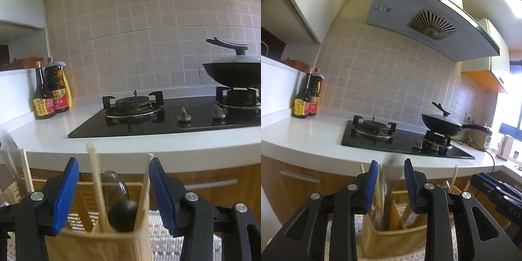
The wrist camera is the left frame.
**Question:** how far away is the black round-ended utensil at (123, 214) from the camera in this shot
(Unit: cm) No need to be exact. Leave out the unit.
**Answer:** 16

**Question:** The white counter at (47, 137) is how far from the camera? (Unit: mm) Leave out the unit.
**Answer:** 477

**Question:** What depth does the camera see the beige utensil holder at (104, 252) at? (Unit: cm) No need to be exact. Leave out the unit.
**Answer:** 14

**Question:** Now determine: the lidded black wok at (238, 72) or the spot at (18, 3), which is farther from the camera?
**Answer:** spot at (18, 3)

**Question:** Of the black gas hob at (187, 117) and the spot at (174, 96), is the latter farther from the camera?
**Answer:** yes

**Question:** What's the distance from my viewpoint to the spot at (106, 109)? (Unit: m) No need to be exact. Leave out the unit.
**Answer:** 0.66

